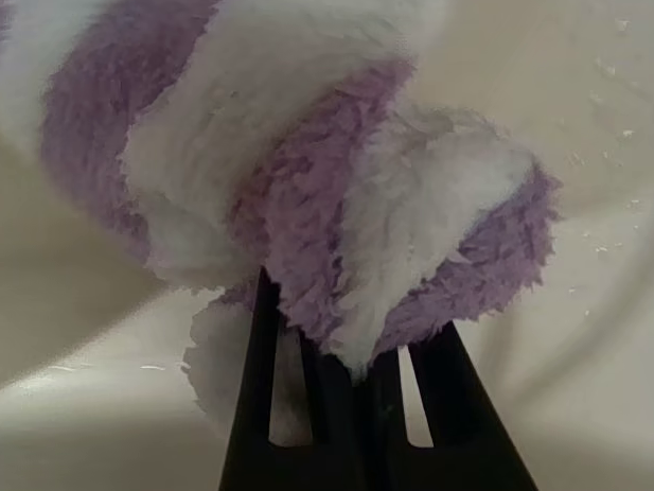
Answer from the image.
Looking at this photo, what's the depth of the spot at pixel (420, 470)?
Options: 11.4 inches | 3.1 inches | 6.0 inches
3.1 inches
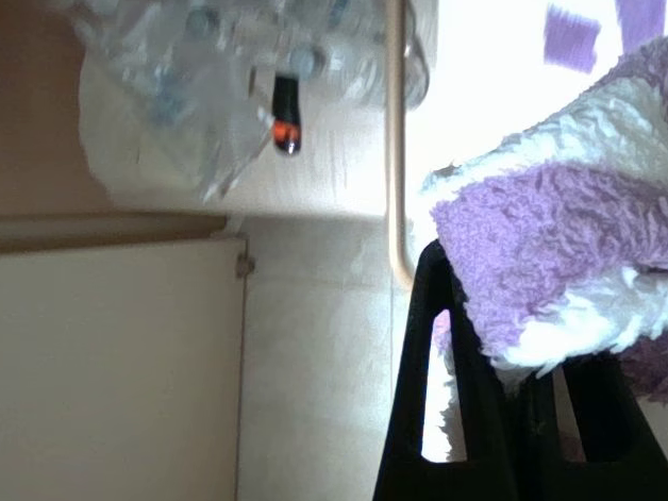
Looking at this photo, what's the depth of the spot at pixel (487, 42)?
Options: 14.7 inches | 20.6 inches | 10.4 inches | 7.4 inches
14.7 inches
